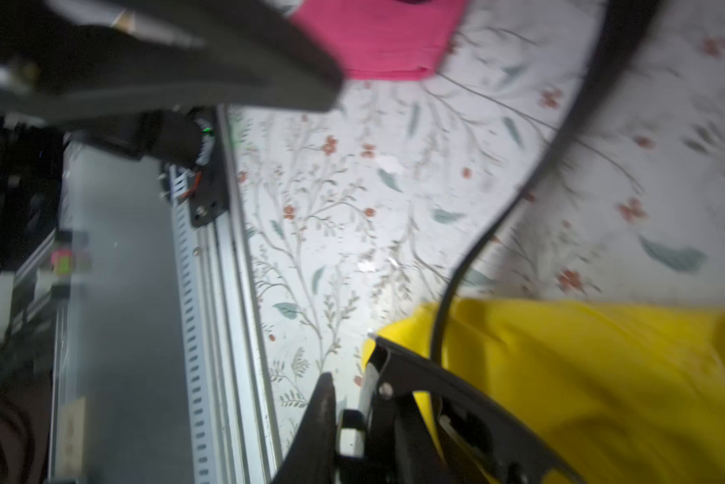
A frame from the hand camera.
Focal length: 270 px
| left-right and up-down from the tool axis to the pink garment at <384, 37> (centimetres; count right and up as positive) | (+1.6, +12.9) |
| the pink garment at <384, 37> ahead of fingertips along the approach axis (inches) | 9.4 |
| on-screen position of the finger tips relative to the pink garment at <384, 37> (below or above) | below |
